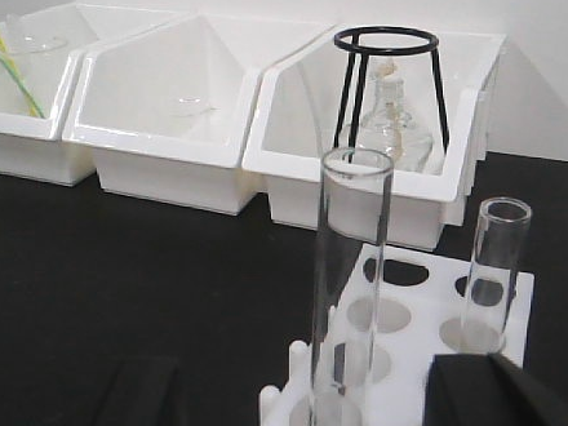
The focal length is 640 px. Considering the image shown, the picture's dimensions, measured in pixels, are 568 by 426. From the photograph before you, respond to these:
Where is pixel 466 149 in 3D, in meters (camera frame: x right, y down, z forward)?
(0.122, -0.043, 0.426)

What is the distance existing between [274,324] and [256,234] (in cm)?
11.4

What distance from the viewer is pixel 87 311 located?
0.406 meters

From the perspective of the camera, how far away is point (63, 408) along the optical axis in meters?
0.330

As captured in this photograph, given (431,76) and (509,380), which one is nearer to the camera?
(509,380)

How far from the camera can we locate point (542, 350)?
1.194 ft

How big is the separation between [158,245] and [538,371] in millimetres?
273

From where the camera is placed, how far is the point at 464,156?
1.373 feet

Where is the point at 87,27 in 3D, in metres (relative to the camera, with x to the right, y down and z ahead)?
(-0.218, -0.205, 0.726)

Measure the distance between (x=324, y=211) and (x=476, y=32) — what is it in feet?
1.617

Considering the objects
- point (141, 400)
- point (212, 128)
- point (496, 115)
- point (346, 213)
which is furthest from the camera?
point (212, 128)

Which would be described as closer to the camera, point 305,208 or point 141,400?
point 141,400

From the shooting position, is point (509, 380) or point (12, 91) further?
point (12, 91)

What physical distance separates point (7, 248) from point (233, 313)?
19.1 centimetres

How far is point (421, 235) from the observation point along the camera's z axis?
0.455 meters

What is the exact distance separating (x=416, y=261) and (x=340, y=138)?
310 mm

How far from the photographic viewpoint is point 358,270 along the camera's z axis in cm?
16.0

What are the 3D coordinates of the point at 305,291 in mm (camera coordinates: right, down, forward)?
(14, 51, 418)

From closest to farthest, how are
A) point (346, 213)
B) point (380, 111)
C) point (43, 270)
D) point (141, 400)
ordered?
point (141, 400), point (346, 213), point (43, 270), point (380, 111)

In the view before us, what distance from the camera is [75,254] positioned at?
467 millimetres

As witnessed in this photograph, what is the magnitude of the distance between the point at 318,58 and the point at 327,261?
0.422 m

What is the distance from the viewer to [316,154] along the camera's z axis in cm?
57.8

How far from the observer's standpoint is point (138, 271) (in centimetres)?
44.5
